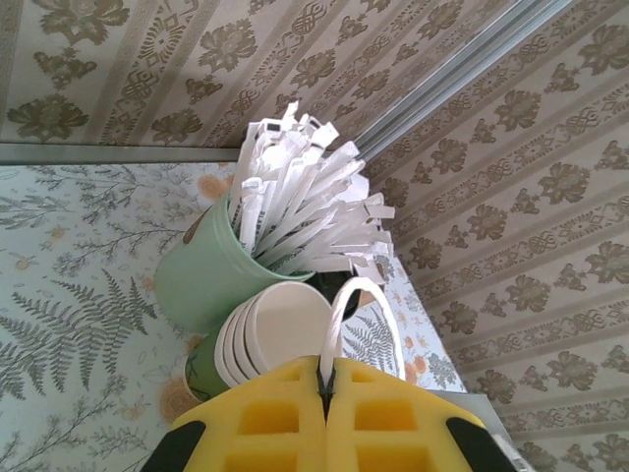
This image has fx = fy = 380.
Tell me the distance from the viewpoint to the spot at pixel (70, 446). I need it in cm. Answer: approximately 29.9 cm
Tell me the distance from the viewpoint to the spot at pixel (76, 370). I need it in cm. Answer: approximately 32.3 cm
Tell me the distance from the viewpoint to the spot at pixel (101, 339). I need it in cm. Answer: approximately 34.6 cm
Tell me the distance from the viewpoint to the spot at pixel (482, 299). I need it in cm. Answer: approximately 71.5 cm
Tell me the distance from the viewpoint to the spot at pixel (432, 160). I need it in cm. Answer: approximately 73.8 cm
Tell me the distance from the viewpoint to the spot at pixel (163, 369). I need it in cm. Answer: approximately 37.0 cm
